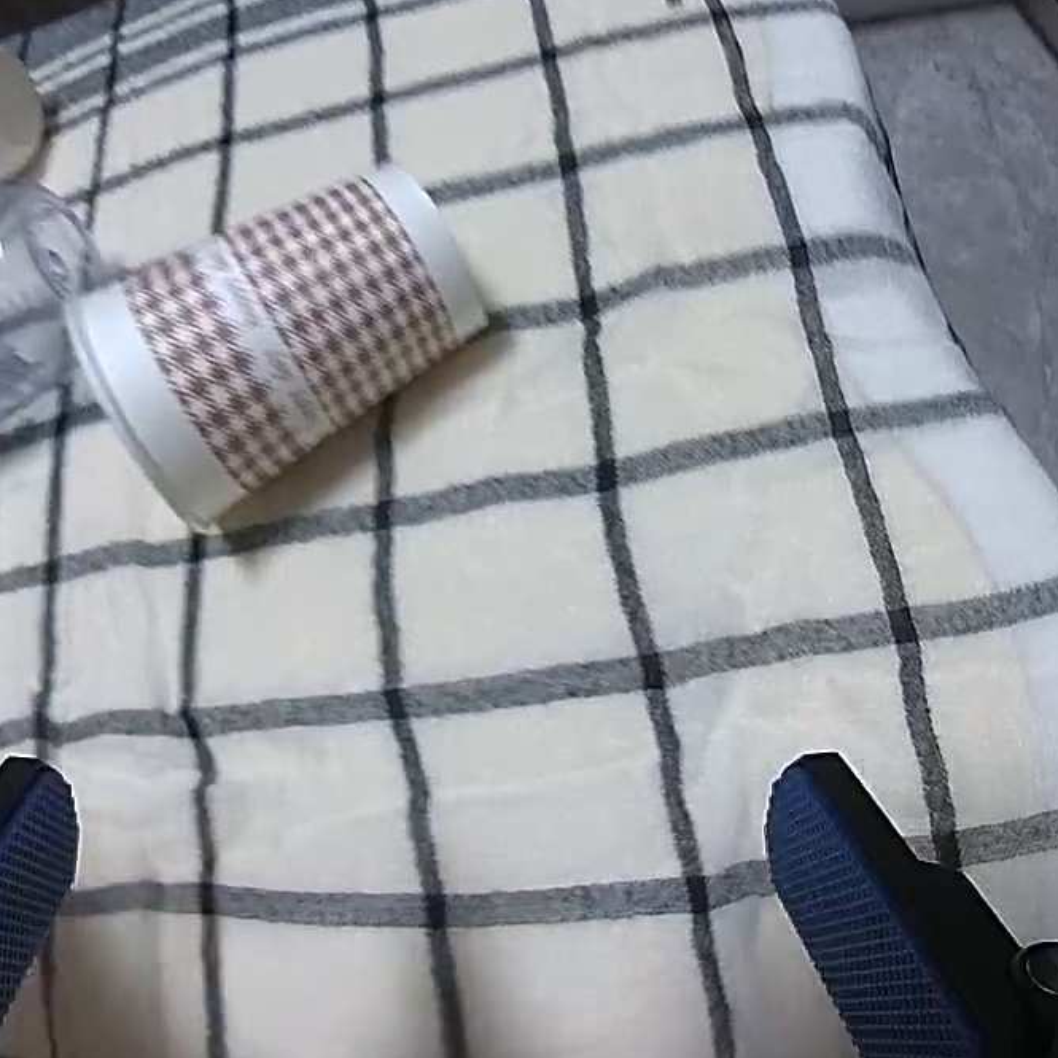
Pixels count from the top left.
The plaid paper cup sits 23 centimetres from the camera.
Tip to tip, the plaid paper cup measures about 9 centimetres.
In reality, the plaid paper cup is 6 centimetres wide.
